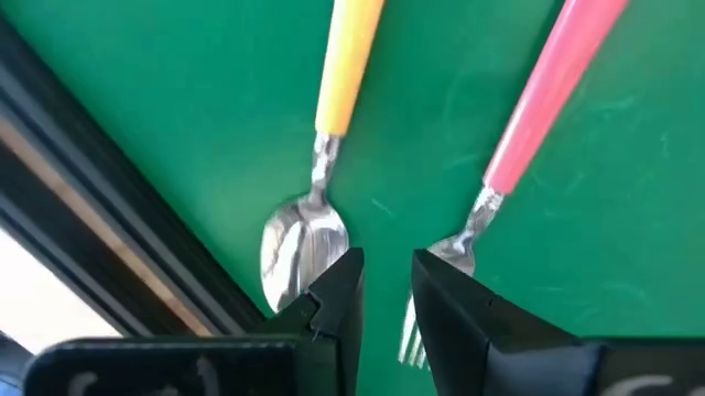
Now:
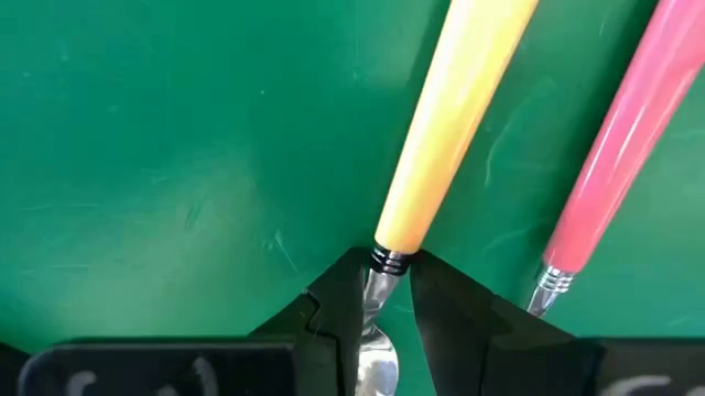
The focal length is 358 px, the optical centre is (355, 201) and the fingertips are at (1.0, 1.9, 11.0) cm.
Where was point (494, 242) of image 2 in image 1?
[451, 163]
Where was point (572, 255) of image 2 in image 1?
[503, 181]
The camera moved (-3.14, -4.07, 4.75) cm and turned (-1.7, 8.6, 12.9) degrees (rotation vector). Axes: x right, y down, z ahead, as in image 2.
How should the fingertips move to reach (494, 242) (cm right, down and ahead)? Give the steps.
Match in image 1: (451, 163)
Lens distortion: small
Without the rotation = (451, 163) rotated by (1.7, -8.6, -12.9) degrees = (384, 139)
Shift in x = 384 - 494 = -110 px
Pixels from centre = 384 - 355 = 29 px
Depth = (focal length · move right - pixels from centre · move ahead) / shift = (358 · (-3.14) - 29 · 4.75) / (-110) = (-1124.12 - 137.75) / (-110) = -1261.87 / (-110) = 11.5 cm
Right of the camera = (x - centre x) · depth / focal length = (494 - 355) · 11.5 / 358 = 4.5 cm
Down from the camera = (y - centre y) · depth / focal length = (242 - 201) · 11.5 / 358 = 1.3 cm
From the fingertips = (right, down, depth) - fingertips = (4.5, 1.3, 11.5) - (1.0, 1.9, 11.0) = (3.5, -0.6, 0.5) cm
Between the fingers? maybe
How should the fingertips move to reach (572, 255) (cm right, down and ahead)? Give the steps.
Match in image 1: (503, 181)
Lens distortion: small
Without the rotation = (503, 181) rotated by (1.7, -8.6, -12.9) degrees = (435, 146)
Shift in x = 435 - 572 = -137 px
Pixels from centre = 435 - 355 = 80 px
Depth = (focal length · move right - pixels from centre · move ahead) / shift = (358 · (-3.14) - 80 · 4.75) / (-137) = (-1124.12 - 380) / (-137) = -1504.12 / (-137) = 11.0 cm
Right of the camera = (x - centre x) · depth / focal length = (572 - 355) · 11.0 / 358 = 6.7 cm
Down from the camera = (y - centre y) · depth / focal length = (255 - 201) · 11.0 / 358 = 1.7 cm
From the fingertips = (right, down, depth) - fingertips = (6.7, 1.7, 11.0) - (1.0, 1.9, 11.0) = (5.7, -0.2, 0.0) cm
Between the fingers? no
